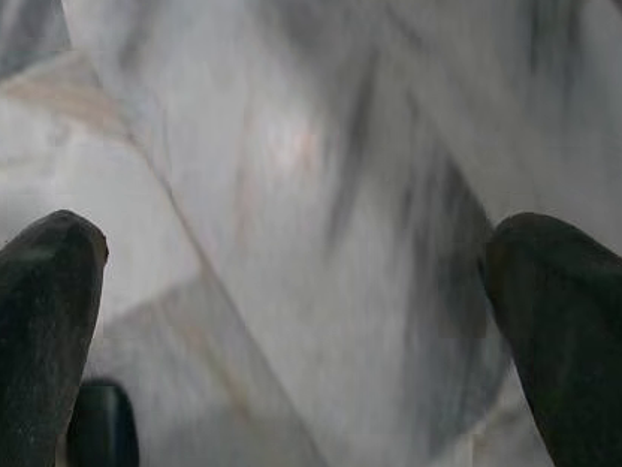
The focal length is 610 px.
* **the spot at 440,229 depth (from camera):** 0.73 m.
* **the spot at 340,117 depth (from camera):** 0.72 m.
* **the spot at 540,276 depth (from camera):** 0.09 m.
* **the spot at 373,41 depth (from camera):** 0.74 m.
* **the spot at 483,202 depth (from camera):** 0.76 m.
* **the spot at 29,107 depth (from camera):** 0.63 m.
